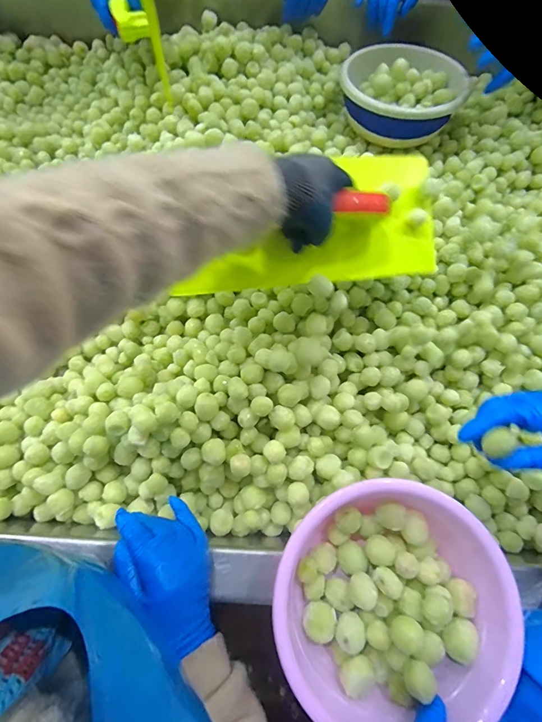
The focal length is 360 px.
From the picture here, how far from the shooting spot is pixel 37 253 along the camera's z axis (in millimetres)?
178

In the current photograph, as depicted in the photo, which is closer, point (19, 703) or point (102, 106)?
point (19, 703)

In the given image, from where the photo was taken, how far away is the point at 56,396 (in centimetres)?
56.0

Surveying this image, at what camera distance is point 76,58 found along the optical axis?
839mm

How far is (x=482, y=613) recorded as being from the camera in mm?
336

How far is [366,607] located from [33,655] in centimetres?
28.6

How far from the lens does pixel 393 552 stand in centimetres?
36.0

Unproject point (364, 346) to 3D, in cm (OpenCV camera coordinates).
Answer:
(13.7, -2.2, 52.4)

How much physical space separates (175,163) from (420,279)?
45.7cm

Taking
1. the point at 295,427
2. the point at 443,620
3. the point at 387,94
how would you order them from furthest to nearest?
the point at 387,94 → the point at 295,427 → the point at 443,620

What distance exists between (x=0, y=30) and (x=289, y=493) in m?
1.150

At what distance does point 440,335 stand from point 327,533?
0.346 metres

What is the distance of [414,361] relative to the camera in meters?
0.540

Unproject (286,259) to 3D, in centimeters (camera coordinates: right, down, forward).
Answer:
(1.9, -11.9, 41.9)

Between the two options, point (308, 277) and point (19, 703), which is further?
point (308, 277)

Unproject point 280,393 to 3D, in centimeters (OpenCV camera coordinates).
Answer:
(1.2, 4.3, 47.3)

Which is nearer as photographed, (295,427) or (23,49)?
(295,427)

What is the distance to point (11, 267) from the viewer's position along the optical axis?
172 mm

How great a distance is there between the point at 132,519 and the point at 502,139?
0.987 meters

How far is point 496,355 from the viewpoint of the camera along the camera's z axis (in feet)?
1.836

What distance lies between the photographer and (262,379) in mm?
482

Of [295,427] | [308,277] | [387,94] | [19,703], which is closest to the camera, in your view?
[19,703]

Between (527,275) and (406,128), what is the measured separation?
393mm
